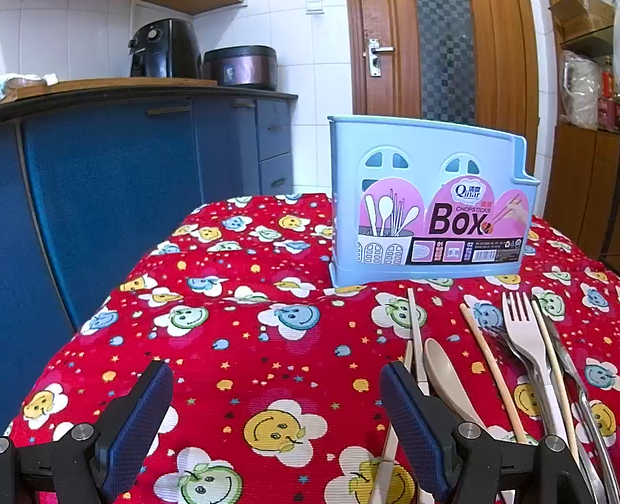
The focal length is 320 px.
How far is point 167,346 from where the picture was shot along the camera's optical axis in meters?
0.184

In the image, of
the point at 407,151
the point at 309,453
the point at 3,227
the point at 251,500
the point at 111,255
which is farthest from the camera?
the point at 111,255

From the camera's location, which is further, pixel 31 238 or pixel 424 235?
pixel 31 238

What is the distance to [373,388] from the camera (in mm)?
163

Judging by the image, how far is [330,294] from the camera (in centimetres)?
23.9

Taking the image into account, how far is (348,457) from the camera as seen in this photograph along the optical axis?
121mm

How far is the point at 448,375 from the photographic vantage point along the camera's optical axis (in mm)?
157

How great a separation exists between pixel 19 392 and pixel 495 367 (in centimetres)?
61.6

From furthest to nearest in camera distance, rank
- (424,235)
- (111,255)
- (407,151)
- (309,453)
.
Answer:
(111,255)
(424,235)
(407,151)
(309,453)

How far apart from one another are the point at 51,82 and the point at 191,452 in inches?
18.67

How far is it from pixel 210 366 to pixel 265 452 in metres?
0.067

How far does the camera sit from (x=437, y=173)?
0.223m

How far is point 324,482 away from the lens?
0.359 feet

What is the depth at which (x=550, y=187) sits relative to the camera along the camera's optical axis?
1088 mm

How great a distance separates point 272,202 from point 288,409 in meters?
0.358

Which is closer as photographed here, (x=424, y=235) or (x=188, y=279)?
(x=424, y=235)

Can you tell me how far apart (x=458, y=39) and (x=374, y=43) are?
1.266 feet

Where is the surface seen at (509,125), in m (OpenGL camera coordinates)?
(0.901, 0.582, -1.170)

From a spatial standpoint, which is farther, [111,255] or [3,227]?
[111,255]

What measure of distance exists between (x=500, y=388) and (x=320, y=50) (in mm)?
1502

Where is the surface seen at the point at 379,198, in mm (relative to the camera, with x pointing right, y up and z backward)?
(51, 40, -232)

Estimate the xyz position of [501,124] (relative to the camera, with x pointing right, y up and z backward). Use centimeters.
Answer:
(86.6, 58.1, -118.1)

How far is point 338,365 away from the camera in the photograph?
18.0 cm
